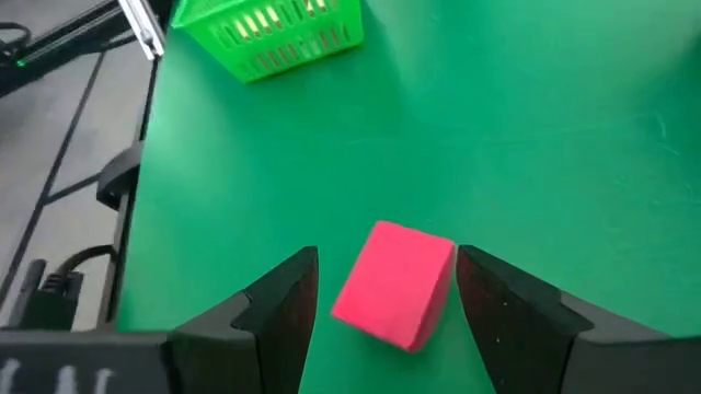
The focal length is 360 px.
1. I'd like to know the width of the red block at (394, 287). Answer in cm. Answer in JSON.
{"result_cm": 3.4}
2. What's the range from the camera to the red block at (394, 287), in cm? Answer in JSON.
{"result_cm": 11.7}
